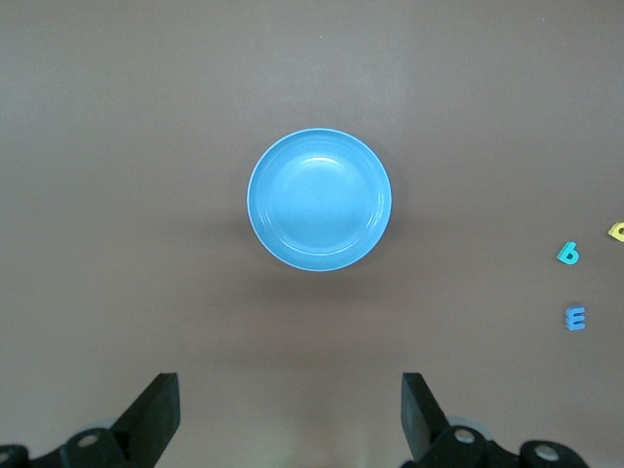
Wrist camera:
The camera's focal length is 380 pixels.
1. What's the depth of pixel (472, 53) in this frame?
490 mm
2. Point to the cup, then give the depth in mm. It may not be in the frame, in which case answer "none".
none
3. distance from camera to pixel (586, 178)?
528 mm
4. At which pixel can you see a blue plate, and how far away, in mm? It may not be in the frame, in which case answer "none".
(321, 200), 534 mm
